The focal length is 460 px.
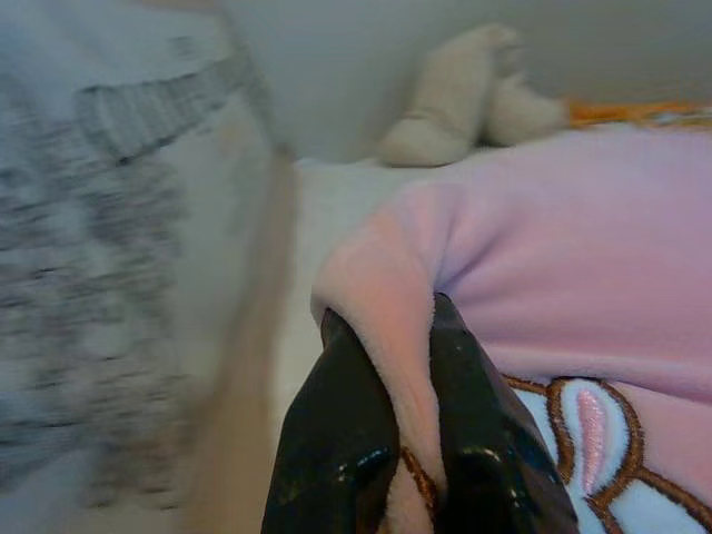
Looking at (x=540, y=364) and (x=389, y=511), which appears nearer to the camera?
(x=389, y=511)

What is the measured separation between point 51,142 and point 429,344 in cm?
27.7

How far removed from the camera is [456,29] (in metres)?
0.908

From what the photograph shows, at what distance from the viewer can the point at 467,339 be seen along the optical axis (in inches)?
2.69

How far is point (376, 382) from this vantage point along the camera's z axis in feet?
0.206

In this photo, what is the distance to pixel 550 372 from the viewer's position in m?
0.096

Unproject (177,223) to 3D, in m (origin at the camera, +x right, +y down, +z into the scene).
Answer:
(-0.157, -0.037, 0.391)

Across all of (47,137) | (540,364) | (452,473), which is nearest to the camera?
(452,473)

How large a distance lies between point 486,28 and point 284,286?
27.19 inches

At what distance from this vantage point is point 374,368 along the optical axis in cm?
6.4

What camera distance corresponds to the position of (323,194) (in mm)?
887

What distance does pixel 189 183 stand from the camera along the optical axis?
0.442 meters

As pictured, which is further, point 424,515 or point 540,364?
point 540,364

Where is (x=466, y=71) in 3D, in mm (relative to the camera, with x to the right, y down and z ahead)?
(216, -393, 915)

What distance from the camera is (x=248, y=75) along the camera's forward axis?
88.9 cm

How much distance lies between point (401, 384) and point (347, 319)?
1.5 centimetres

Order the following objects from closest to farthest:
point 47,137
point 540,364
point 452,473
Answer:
point 452,473
point 540,364
point 47,137

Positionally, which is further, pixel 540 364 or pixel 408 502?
pixel 540 364

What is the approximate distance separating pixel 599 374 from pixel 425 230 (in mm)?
48

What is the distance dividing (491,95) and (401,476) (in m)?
1.012

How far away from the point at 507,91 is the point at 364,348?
1.017 meters

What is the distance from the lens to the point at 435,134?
0.936 m

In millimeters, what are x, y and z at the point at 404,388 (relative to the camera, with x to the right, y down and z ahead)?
(6, 16, 60)
